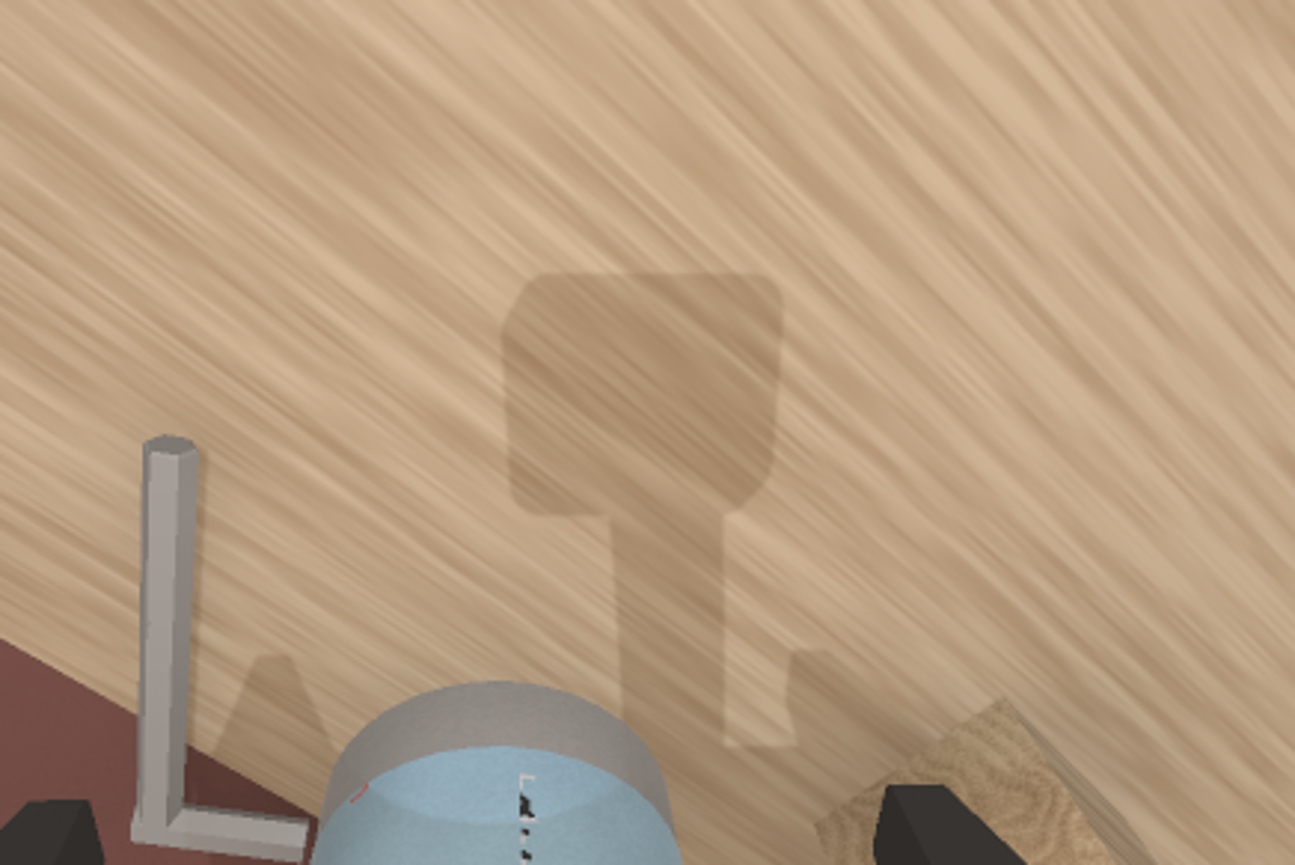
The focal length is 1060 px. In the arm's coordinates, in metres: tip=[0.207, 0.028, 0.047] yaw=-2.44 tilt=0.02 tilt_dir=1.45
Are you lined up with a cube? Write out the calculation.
Cube: pixel (1055, 845)
Spot straight below the gripper: (493, 531)
Offset right in the image ≈ 0.073 m
Offset up in the image ≈ -0.031 m
Image right, in the arm's axes = (cos(yaw), sin(yaw)) = (cos(-2.44), sin(-2.44)) = (-0.764, -0.645)
Image up, in the arm's axes = (-sin(yaw), cos(yaw)) = (0.645, -0.764)
Move = offset right * image right + offset up * image up = 0.073 * (-0.764, -0.645) + (-0.031) * (0.645, -0.764) = (-0.076, -0.023) m
New position = tip + move = (0.207, 0.028) + (-0.076, -0.023) = (0.131, 0.005) m
Distance to move = sqrt((-0.076)^2 + (-0.023)^2) = 0.079 m
Lined up (within 0.02 m)? 0.079 >= 0.02, so no
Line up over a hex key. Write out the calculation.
Hex key: pixel (170, 676)
Spot straight below the gripper: (493, 531)
Offset right in the image ≈ -0.045 m
Offset up in the image ≈ -0.019 m
Image right, in the arm's axes = (cos(yaw), sin(yaw)) = (cos(-2.44), sin(-2.44)) = (-0.764, -0.645)
Image up, in the arm's axes = (-sin(yaw), cos(yaw)) = (0.645, -0.764)
Move = offset right * image right + offset up * image up = -0.045 * (-0.764, -0.645) + (-0.019) * (0.645, -0.764) = (0.022, 0.044) m
New position = tip + move = (0.207, 0.028) + (0.022, 0.044) = (0.229, 0.072) m
Distance to move = sqrt(0.022^2 + 0.044^2) = 0.049 m
Lined up before the move (within 0.02 m)? 0.049 >= 0.02, so no
